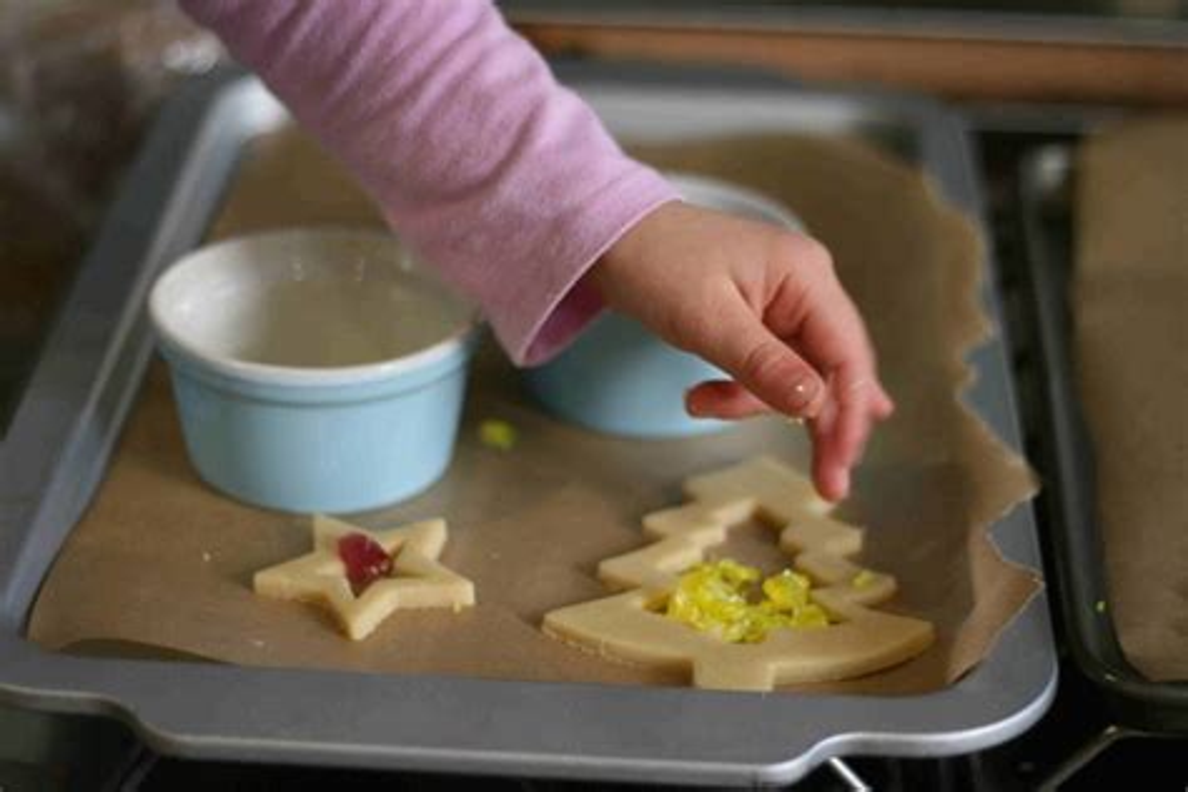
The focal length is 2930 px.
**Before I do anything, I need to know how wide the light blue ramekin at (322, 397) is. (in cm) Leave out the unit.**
8.8

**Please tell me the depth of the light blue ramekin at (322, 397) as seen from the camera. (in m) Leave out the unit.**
0.758

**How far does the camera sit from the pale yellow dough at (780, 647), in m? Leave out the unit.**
0.717

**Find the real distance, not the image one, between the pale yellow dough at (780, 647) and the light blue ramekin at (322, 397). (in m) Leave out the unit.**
0.137

